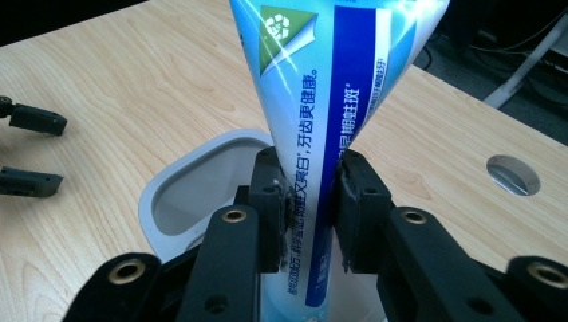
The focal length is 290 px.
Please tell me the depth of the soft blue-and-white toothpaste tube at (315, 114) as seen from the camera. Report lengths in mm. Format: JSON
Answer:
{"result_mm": 78}
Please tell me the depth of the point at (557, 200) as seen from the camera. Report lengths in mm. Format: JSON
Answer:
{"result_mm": 274}
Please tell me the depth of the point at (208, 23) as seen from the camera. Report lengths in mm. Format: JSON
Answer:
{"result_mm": 425}
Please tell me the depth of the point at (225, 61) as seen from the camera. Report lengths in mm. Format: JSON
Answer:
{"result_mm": 372}
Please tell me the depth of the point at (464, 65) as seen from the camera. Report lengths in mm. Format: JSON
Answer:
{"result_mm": 1508}
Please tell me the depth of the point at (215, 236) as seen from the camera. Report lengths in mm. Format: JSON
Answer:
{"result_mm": 65}
